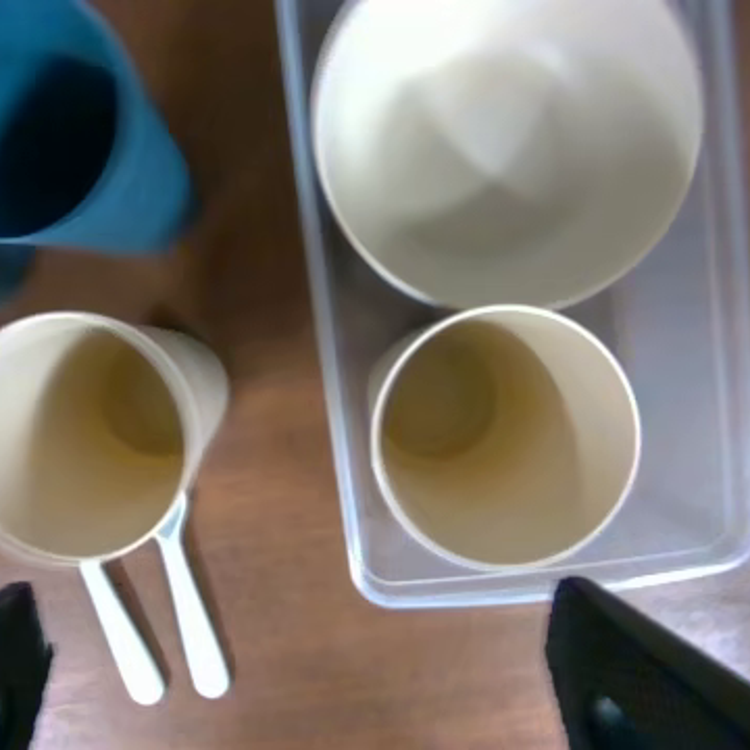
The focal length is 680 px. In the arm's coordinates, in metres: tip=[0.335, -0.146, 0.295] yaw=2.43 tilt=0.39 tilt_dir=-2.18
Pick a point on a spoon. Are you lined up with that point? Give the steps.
Spoon: pixel (207, 665)
Going straight down, the gripper lands at: (326, 399)
Error right in the picture ≈ -0.071 m
Error up in the picture ≈ -0.164 m
Picture right, in the arm's axes = (cos(yaw), sin(yaw)) = (cos(2.43), sin(2.43)) = (-0.757, 0.653)
Picture up, in the arm's axes = (-sin(yaw), cos(yaw)) = (-0.653, -0.757)
Move = error right · picture right + error up · picture up = -0.071 · (-0.757, 0.653) + (-0.164) · (-0.653, -0.757) = (0.161, 0.078) m
Goal = tip + move = (0.335, -0.146) + (0.161, 0.078) = (0.496, -0.068) m
Distance to move = √(0.161² + 0.078²) = 0.179 m
Lined up (within 0.02 m)? 0.179 ≥ 0.02, so no
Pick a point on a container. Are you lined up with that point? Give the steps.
Container: pixel (669, 319)
Going straight down, the gripper lands at: (326, 399)
Error right in the picture ≈ 0.198 m
Error up in the picture ≈ 0.049 m
Picture right, in the arm's axes = (cos(yaw), sin(yaw)) = (cos(2.43), sin(2.43)) = (-0.757, 0.653)
Picture up, in the arm's axes = (-sin(yaw), cos(yaw)) = (-0.653, -0.757)
Move = error right · picture right + error up · picture up = 0.198 · (-0.757, 0.653) + 0.049 · (-0.653, -0.757) = (-0.182, 0.092) m
Goal = tip + move = (0.335, -0.146) + (-0.182, 0.092) = (0.153, -0.054) m
Distance to move = √((-0.182)² + 0.092²) = 0.204 m
Lined up (within 0.02 m)? 0.204 ≥ 0.02, so no
